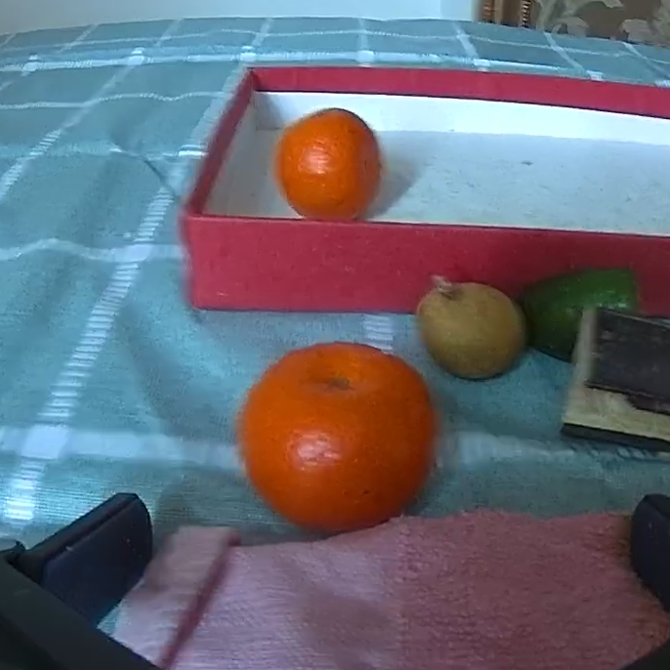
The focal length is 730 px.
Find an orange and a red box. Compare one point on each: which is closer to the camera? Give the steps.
Orange: pixel (339, 428), depth ≈ 14.7 cm
Red box: pixel (518, 181), depth ≈ 33.4 cm
Compare the depths: 14.7 < 33.4
Answer: orange
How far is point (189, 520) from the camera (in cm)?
15.9
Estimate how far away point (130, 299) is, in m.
0.236
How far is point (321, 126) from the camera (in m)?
0.265
